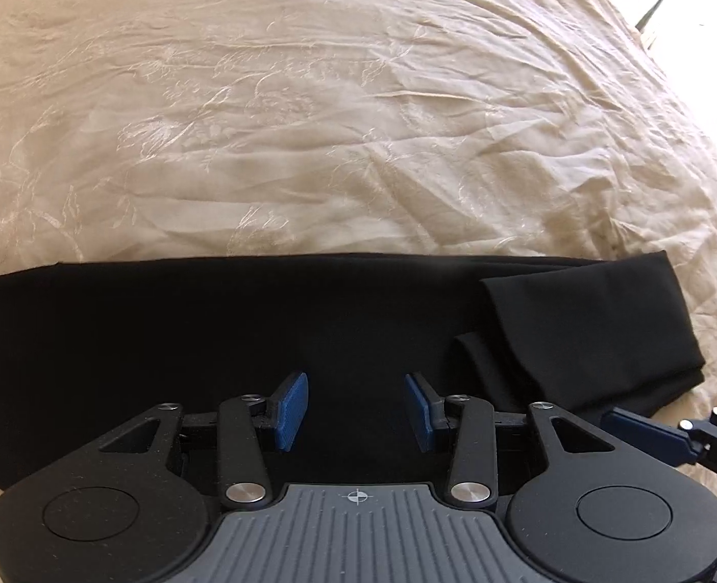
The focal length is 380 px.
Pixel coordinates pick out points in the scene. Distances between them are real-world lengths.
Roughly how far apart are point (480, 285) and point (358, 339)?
0.289 ft

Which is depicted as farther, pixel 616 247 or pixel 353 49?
pixel 353 49

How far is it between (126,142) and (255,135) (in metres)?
0.111

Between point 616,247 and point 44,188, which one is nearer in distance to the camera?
point 44,188

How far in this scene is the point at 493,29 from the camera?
42.3cm

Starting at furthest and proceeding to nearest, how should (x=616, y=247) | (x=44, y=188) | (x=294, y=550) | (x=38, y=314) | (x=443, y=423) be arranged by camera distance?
(x=616, y=247)
(x=44, y=188)
(x=38, y=314)
(x=443, y=423)
(x=294, y=550)

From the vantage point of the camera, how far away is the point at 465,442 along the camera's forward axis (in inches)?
3.08

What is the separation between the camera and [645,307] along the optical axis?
0.253 meters

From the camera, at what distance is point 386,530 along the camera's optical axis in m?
0.052

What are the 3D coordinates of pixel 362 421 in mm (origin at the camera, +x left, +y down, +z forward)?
(-2, 66, 182)

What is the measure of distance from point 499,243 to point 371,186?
4.01 inches

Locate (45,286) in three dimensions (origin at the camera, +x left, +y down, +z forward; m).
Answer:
(0.198, -0.002, 0.176)

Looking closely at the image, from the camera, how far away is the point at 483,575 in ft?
0.134

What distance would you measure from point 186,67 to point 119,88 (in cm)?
7.2

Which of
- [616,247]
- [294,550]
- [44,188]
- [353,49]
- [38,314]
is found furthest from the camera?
[353,49]

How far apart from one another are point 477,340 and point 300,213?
0.139m

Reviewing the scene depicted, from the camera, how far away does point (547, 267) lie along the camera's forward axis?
0.813ft

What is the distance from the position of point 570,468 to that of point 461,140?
29.0 centimetres

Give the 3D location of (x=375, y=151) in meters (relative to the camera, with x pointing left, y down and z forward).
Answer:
(-0.013, -0.107, 0.272)

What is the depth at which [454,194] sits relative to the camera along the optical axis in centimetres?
27.2

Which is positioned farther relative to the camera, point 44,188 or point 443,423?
point 44,188

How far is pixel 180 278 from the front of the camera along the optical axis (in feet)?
0.637

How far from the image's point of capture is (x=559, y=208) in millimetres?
287
